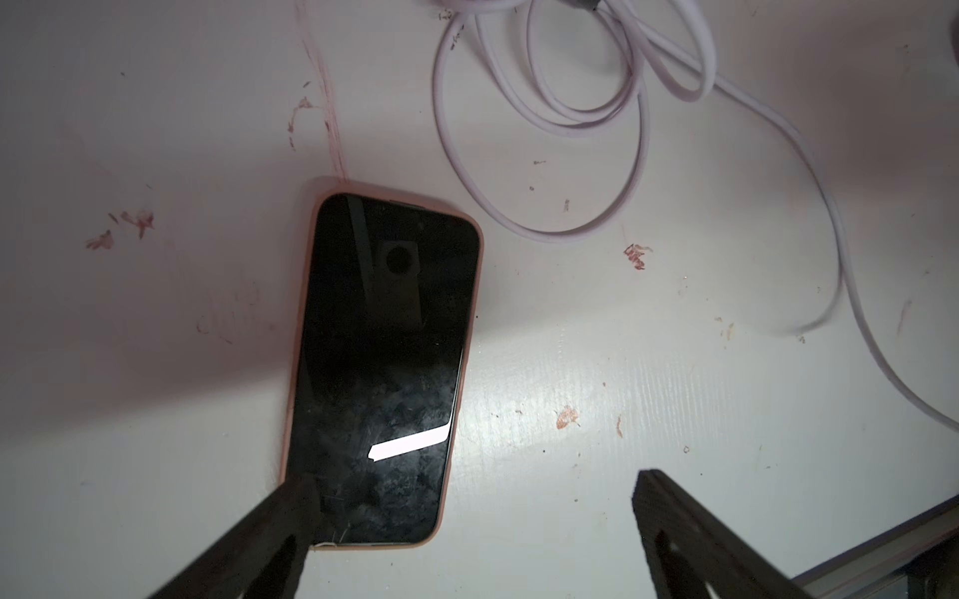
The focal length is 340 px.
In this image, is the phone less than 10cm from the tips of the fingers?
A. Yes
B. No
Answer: A. Yes
